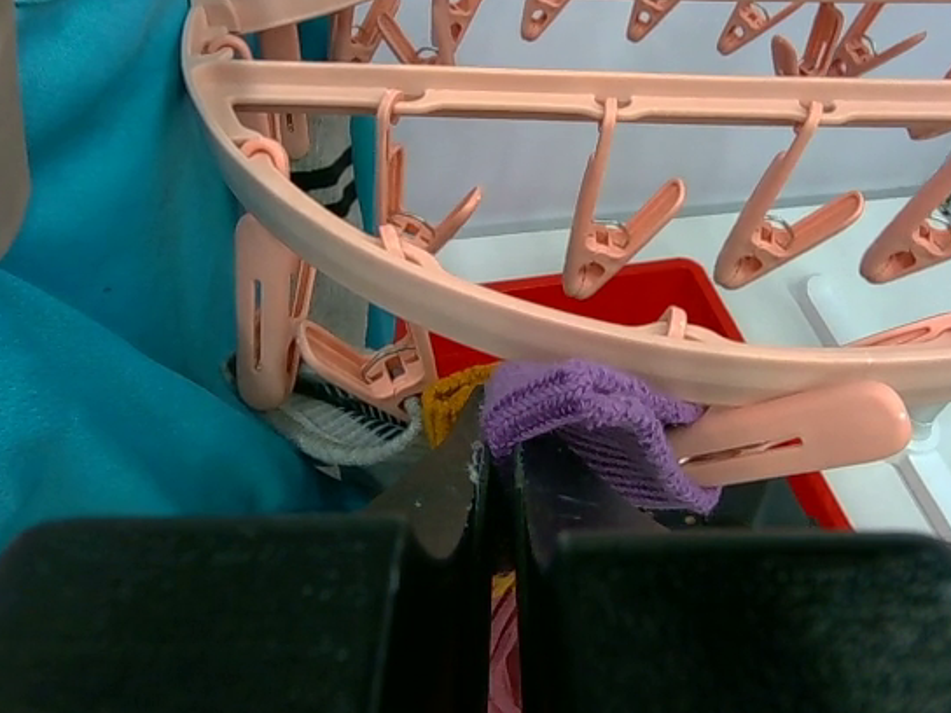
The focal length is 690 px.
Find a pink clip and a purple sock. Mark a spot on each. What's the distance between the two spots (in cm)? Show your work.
Pink clip: pixel (845, 423), depth: about 12.7 cm
Purple sock: pixel (600, 409), depth: about 10.3 cm
Offset across the image: about 5.0 cm
Depth offset = 12.7 - 10.3 = 2.4 cm
Distance = sqrt(offset across the image^2 + depth offset^2) = sqrt(5.0^2 + 2.4^2) = 5.5 cm
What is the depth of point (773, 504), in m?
0.298
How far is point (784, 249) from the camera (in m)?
0.241
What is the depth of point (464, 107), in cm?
19.7
